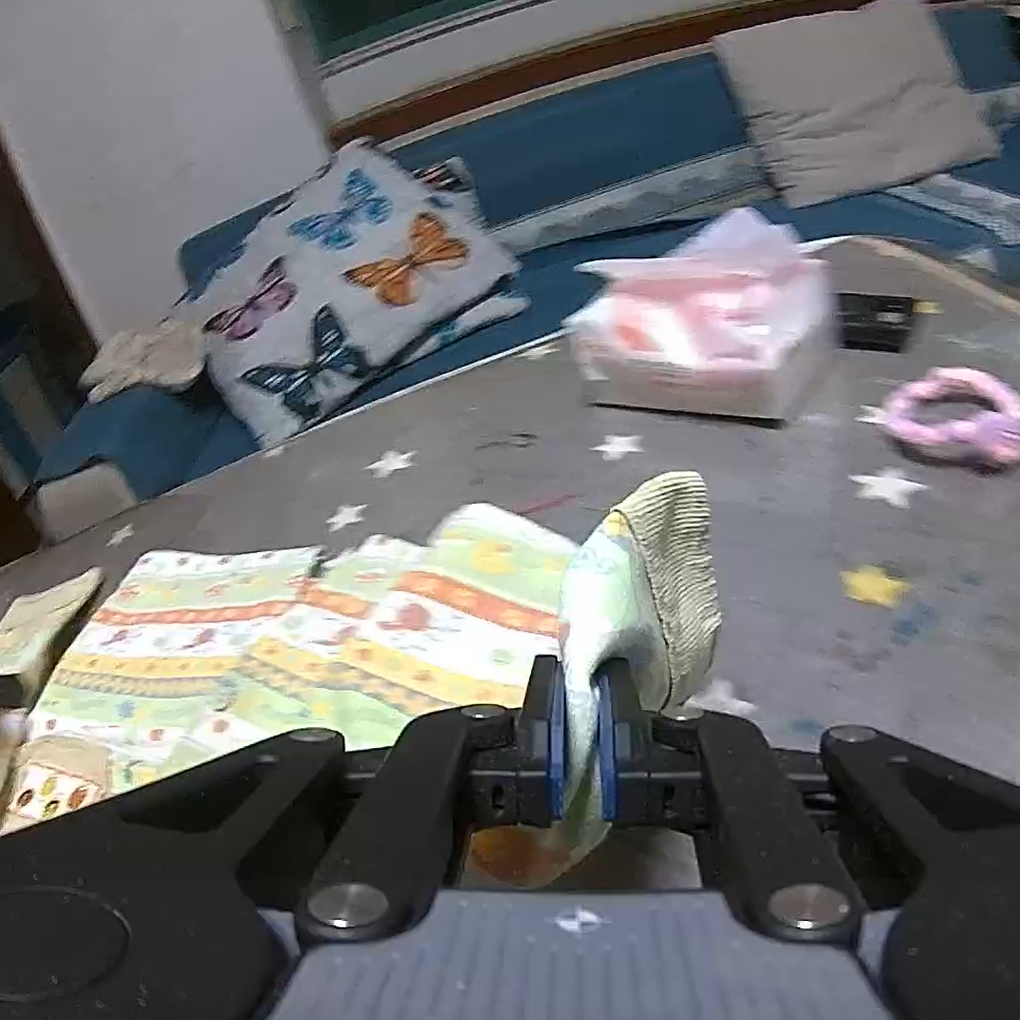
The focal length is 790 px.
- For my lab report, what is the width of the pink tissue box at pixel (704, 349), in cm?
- 13.3 cm
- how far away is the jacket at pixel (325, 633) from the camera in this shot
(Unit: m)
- 0.335 m
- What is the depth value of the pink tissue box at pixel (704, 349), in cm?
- 38.3 cm
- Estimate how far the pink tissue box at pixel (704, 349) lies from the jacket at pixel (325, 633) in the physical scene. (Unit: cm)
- 22.7 cm
